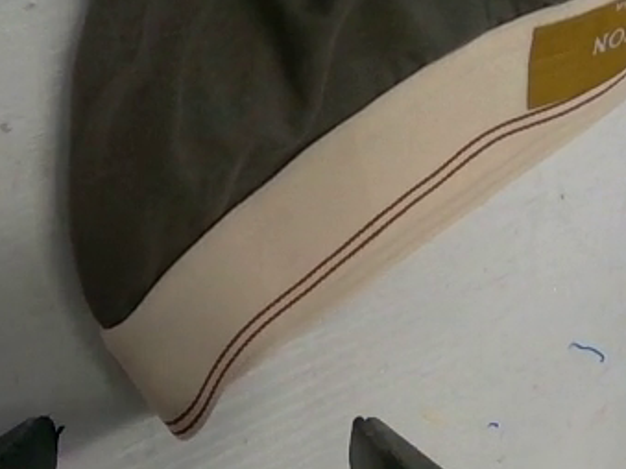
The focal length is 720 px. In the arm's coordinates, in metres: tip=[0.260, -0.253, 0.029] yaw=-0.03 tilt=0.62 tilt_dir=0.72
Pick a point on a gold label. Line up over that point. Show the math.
Gold label: at (578, 52)
Where the gripper would land: (178, 396)
Error right in the picture ≈ 0.104 m
Error up in the picture ≈ 0.068 m
Picture right, in the arm's axes = (cos(yaw), sin(yaw)) = (cos(-0.03), sin(-0.03)) = (1.000, -0.030)
Picture up, in the arm's axes = (-sin(yaw), cos(yaw)) = (0.030, 1.000)
Move = error right × picture right + error up × picture up = 0.104 × (1.000, -0.030) + 0.068 × (0.030, 1.000) = (0.106, 0.065) m
Target = tip + move = (0.260, -0.253) + (0.106, 0.065) = (0.366, -0.188) m
Length of the move = √(0.106² + 0.065²) = 0.124 m
Lined up to begin with (within 0.02 m)? 0.124 ≥ 0.02, so no
